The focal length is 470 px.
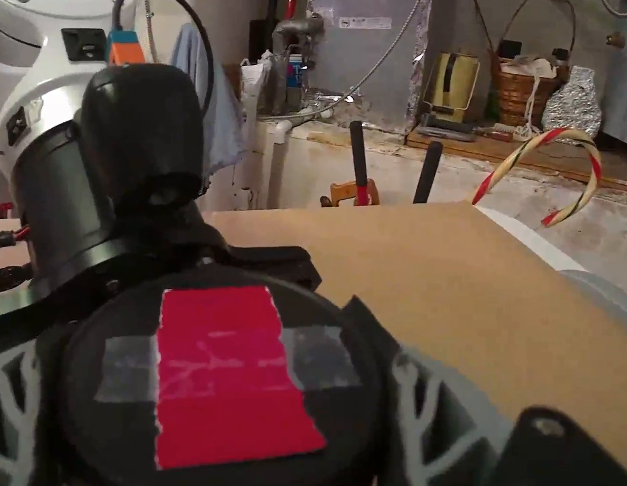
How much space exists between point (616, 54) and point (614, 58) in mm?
13

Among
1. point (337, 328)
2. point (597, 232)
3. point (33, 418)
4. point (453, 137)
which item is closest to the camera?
point (33, 418)

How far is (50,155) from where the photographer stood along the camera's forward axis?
152 millimetres

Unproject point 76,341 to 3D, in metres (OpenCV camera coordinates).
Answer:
(-0.048, 0.021, 0.089)

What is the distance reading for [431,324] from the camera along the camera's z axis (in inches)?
10.34

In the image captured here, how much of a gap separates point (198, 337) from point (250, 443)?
25 millimetres

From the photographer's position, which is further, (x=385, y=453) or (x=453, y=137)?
(x=453, y=137)

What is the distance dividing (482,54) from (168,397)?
5.798 ft

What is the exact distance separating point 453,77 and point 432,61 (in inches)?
3.32

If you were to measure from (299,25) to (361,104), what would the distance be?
0.992 feet

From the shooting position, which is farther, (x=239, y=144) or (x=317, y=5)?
(x=317, y=5)

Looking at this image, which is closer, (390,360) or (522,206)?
(390,360)

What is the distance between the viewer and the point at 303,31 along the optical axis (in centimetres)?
136.3

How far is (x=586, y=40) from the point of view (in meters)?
1.390

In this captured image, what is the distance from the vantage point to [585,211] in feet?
3.669

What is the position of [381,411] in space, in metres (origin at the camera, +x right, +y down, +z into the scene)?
(0.013, 0.031, 0.090)

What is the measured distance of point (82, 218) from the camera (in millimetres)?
139

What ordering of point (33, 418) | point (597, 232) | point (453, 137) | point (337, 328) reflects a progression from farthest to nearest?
point (453, 137) → point (597, 232) → point (337, 328) → point (33, 418)

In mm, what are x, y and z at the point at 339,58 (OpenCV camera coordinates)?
(92, -549, 1379)

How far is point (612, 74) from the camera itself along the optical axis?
1.301 metres

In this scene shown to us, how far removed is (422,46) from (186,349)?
135.1cm

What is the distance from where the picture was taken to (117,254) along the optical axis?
5.09 inches

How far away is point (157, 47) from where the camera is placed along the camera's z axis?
136.7 centimetres
